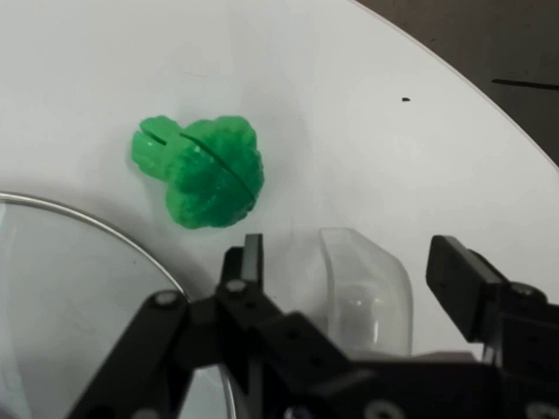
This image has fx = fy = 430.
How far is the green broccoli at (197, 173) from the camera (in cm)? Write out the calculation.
True size ~ 4.3 cm
Edges: (197, 121), (197, 228)
Apparent size = 228 - 121 = 107 px
Distance = focal length * true size / apparent size = 430 * 4.3 / 107 = 17.3 cm
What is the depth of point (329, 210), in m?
0.218
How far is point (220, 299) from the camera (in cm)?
11.7
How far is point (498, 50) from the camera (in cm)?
93.0
